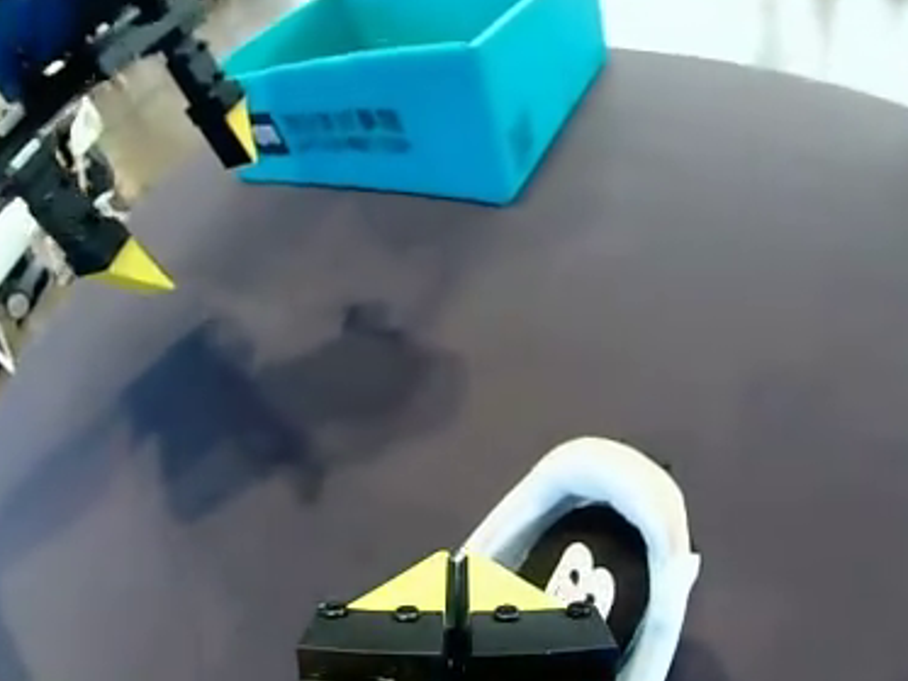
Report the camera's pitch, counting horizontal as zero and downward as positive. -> About 51 degrees.
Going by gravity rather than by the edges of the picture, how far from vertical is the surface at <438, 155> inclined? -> About 1 degree.
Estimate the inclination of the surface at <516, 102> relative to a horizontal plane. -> About 89 degrees.
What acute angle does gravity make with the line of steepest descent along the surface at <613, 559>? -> About 68 degrees.
